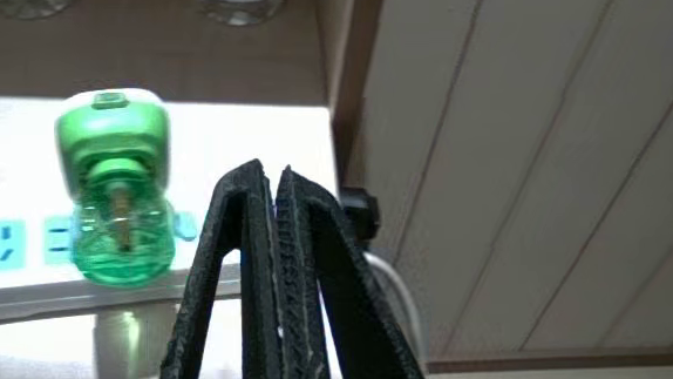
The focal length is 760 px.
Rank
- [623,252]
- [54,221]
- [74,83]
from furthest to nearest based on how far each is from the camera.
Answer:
[623,252]
[74,83]
[54,221]

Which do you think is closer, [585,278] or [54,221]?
[54,221]

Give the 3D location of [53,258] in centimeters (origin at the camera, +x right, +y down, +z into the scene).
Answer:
(-13.9, 3.4, 35.7)

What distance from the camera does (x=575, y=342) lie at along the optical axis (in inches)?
46.30

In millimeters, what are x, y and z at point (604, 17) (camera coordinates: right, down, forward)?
(234, -153, 734)

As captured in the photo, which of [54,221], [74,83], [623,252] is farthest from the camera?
[623,252]

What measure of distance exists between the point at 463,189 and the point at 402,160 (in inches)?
3.49

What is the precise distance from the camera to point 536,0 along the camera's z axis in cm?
71.0

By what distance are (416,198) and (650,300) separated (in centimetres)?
41.4

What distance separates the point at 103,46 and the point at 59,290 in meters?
0.233

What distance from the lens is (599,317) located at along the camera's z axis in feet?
3.706

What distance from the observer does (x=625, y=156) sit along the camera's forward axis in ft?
2.892

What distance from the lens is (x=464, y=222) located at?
939mm

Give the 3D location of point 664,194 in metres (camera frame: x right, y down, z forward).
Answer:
(0.366, 0.007, 0.938)

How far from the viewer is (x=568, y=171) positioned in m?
0.892

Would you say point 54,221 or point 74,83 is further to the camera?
point 74,83

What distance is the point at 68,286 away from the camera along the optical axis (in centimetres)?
35.2

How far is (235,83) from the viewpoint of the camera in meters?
0.512

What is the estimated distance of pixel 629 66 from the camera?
2.578 ft

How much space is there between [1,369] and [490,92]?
1.869ft

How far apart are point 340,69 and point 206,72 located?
0.314ft

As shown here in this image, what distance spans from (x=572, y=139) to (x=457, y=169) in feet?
0.392
